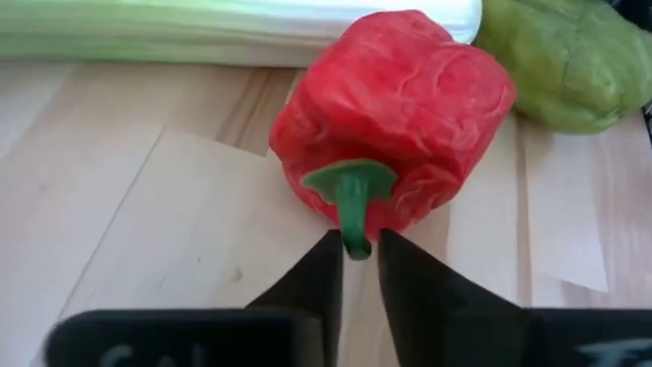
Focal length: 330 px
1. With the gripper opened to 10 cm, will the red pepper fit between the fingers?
Yes.
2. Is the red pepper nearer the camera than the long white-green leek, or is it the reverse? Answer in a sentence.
Between the red pepper and the long white-green leek, the lens is nearest to the red pepper.
